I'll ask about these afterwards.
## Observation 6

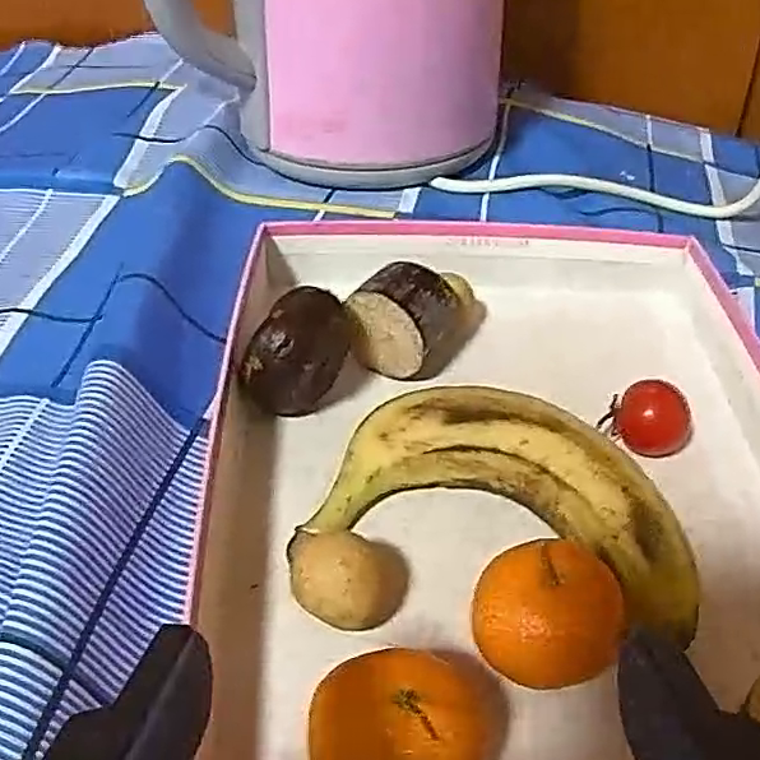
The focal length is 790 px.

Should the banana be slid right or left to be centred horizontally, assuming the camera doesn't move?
left
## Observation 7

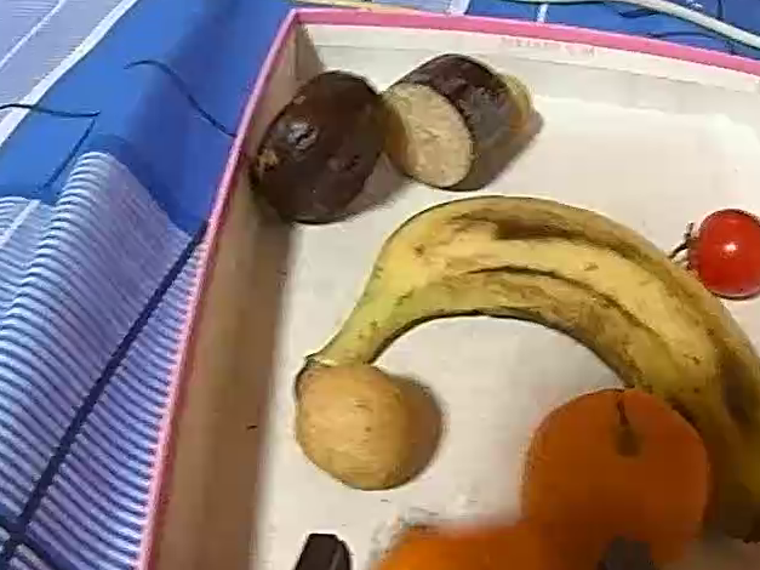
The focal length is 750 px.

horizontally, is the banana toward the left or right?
right
